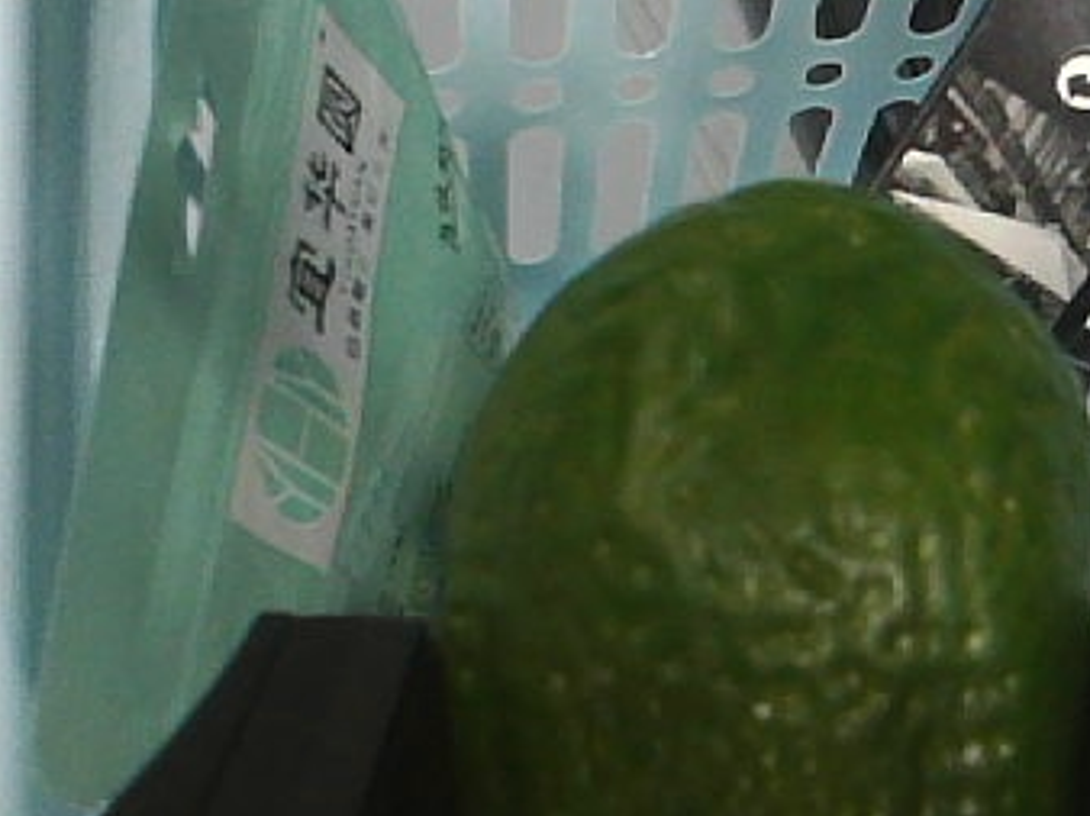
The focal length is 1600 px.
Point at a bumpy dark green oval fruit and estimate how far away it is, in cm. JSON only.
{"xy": [769, 649], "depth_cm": 10.3}
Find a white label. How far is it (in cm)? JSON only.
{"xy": [320, 320], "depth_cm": 19.1}
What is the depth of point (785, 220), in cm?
11.9
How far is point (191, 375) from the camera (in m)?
0.161
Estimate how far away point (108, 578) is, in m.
0.147
